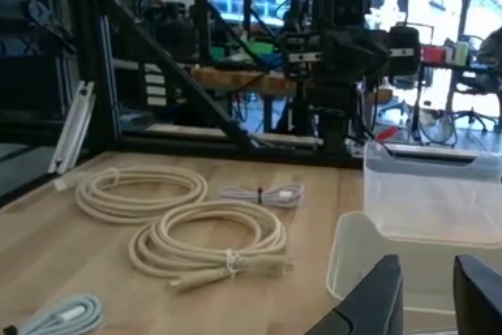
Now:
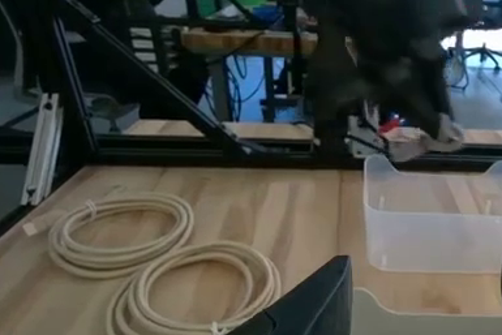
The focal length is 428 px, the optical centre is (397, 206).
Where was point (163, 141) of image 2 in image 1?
[181, 136]
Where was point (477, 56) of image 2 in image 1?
[466, 118]
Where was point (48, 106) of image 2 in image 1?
[83, 92]
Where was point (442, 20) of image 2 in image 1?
moved
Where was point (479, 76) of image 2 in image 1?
[467, 136]
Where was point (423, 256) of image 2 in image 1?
[414, 219]
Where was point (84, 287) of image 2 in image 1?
[107, 228]
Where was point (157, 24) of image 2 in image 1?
[171, 61]
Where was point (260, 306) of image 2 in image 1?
[268, 246]
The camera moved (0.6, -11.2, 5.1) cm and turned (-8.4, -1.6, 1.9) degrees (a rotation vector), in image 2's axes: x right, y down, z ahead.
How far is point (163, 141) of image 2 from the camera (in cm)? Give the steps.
In image 1: (181, 136)
Lens distortion: small
With the camera's turn undone = (181, 136) rotated by (8.4, 1.6, -1.9) degrees = (185, 78)
Parallax in y = 78 - 141 = -63 px
Pixels from centre = 78 - 206 = -128 px
Depth = (focal length * move down - pixels from centre * move ahead) / parallax = (428 * (-11.2) - (-128) * 5.1) / (-63) = (-4793.6 - (-652.8)) / (-63) = -4140.8 / (-63) = 65.7 cm
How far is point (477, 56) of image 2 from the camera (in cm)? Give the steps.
In image 1: (466, 118)
Lens distortion: small
With the camera's turn undone = (466, 118) rotated by (8.4, 1.6, -1.9) degrees = (477, 47)
Parallax in y = 47 - 56 = -9 px, too small to triangulate
Depth ~ 454.5 cm
